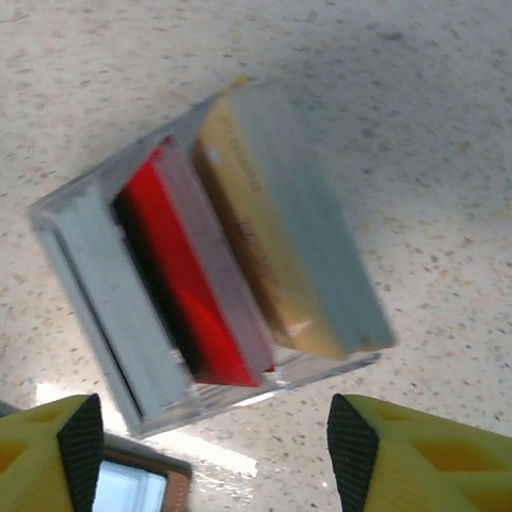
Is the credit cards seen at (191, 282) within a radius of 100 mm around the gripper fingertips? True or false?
True

